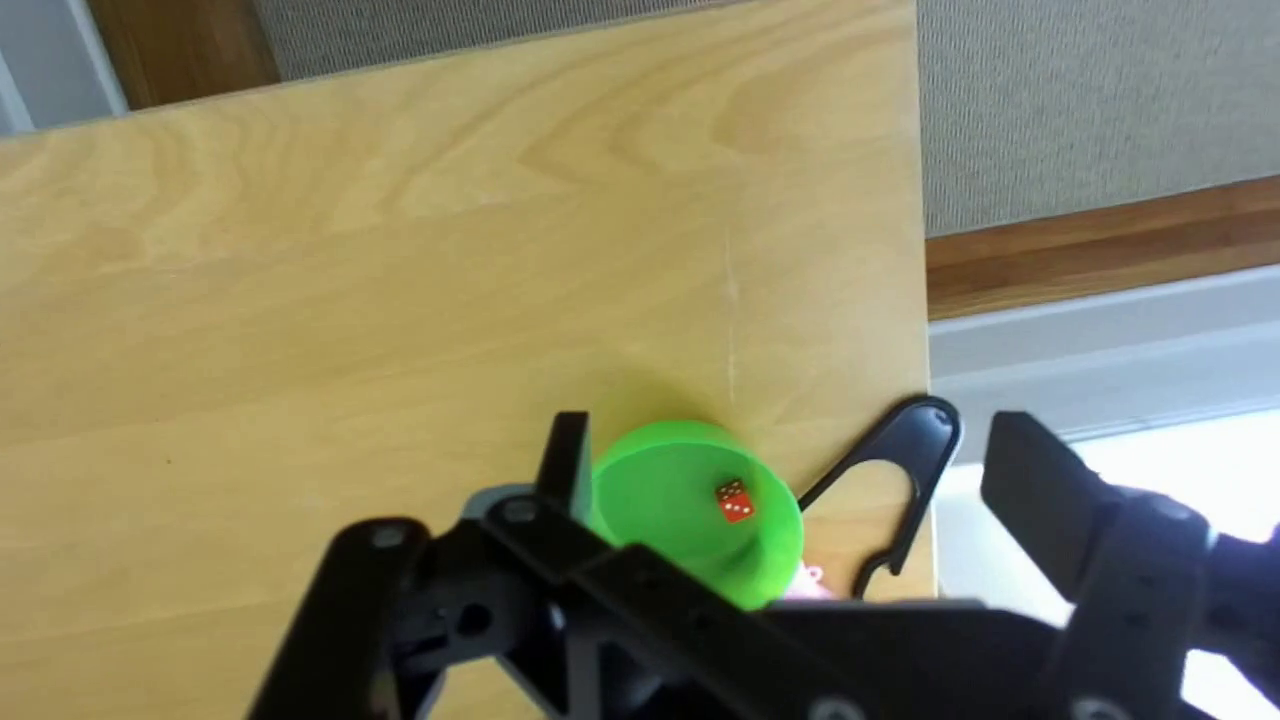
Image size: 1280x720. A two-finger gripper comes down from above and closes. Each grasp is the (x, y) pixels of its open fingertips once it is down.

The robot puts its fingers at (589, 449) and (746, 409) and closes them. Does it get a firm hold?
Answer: Yes

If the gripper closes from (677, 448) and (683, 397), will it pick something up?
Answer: Yes

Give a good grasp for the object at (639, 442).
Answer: [[666, 397], [671, 447]]

